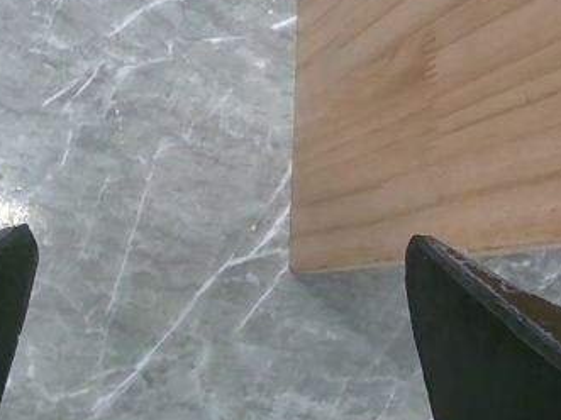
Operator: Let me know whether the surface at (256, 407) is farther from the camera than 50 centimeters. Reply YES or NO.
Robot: NO.
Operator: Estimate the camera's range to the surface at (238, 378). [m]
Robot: 0.371 meters.
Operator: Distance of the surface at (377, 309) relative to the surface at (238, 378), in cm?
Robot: 9.9 centimeters.
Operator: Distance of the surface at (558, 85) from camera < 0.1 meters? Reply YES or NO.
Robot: NO.
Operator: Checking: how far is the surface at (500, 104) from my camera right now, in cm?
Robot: 25.0 centimeters.
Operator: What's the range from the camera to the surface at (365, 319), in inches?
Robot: 16.2 inches.
